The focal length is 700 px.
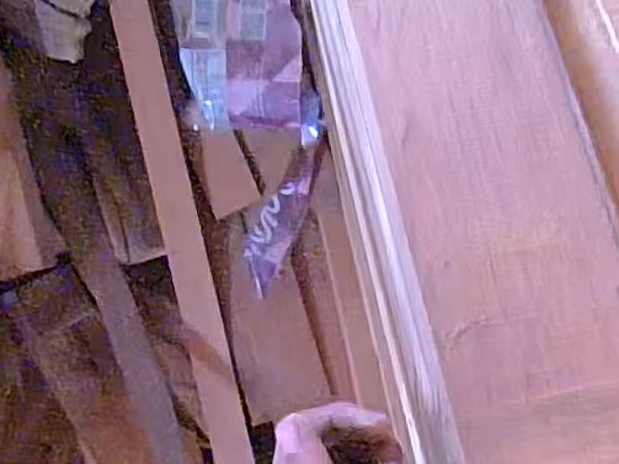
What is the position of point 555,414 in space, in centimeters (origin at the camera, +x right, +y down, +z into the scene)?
(12.0, 8.9, 34.5)

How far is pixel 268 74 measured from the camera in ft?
1.903

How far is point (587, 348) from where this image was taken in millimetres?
355

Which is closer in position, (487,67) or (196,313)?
(487,67)

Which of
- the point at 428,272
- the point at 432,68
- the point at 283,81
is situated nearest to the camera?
the point at 428,272

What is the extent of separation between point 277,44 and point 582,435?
1.245ft

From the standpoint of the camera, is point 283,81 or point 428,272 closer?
point 428,272

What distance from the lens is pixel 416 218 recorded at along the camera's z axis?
1.223 ft

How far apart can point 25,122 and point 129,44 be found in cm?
11.3

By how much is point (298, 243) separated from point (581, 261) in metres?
0.299

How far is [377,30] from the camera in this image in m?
0.407

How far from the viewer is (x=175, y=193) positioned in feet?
2.005

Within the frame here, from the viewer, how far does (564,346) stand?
0.355m

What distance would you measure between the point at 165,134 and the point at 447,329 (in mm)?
349

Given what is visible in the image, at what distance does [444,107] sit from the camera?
393 millimetres

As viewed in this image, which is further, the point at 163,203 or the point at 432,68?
the point at 163,203

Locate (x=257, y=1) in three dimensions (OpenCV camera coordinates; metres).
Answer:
(-0.042, -0.189, 0.573)

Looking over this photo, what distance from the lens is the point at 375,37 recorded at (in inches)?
15.96

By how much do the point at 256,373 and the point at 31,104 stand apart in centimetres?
29.8

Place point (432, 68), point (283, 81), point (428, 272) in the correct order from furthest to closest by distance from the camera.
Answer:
point (283, 81), point (432, 68), point (428, 272)

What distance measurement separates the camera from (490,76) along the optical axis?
15.70 inches

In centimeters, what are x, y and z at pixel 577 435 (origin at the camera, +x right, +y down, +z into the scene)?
(12.9, 9.8, 34.1)

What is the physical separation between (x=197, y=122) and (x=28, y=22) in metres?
0.161
